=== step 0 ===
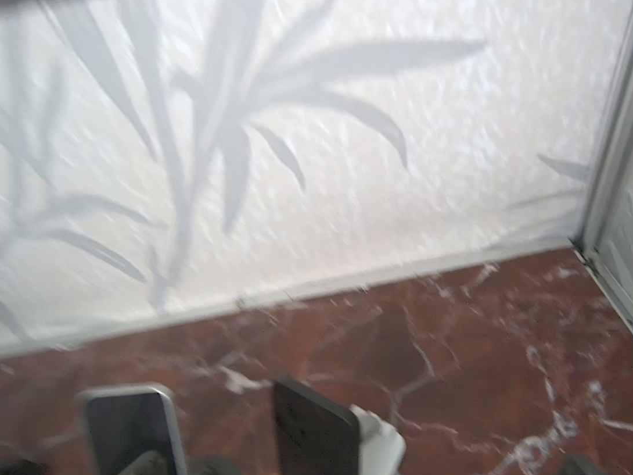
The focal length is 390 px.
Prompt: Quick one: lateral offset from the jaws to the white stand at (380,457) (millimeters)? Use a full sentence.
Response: Laterally, the white stand at (380,457) lies away from the gripper tips by 25 millimeters right.

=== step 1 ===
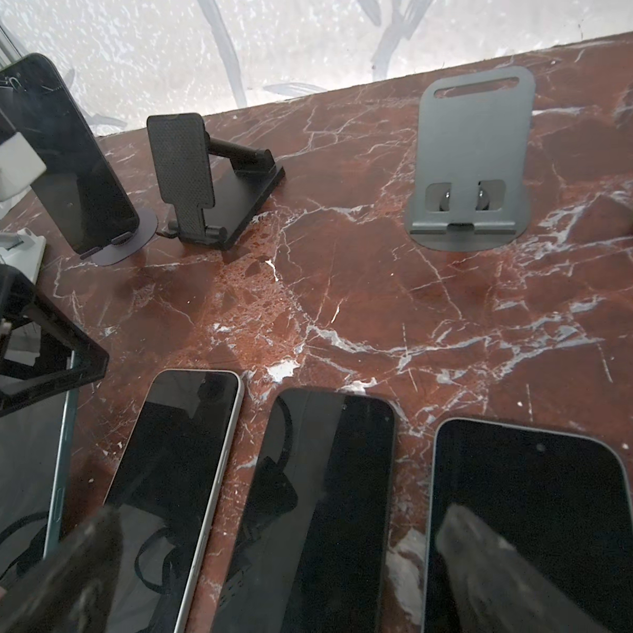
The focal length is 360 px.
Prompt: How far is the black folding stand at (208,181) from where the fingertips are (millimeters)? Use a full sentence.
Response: Right now, the black folding stand at (208,181) is 258 millimeters from the gripper tips.

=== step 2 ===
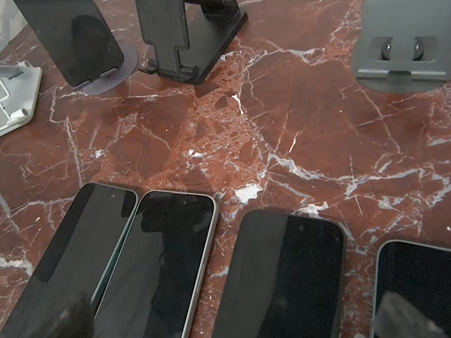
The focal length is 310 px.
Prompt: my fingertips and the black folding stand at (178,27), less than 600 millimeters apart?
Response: yes

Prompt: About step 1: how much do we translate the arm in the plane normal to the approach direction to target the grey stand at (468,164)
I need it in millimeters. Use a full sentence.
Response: Centering the claw on the grey stand at (468,164) means moving it 117 millimeters right and 70 millimeters up.

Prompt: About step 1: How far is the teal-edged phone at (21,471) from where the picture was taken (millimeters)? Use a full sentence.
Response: Looking through the camera, the teal-edged phone at (21,471) is about 212 millimeters away.

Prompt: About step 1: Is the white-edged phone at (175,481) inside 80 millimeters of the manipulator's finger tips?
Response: no

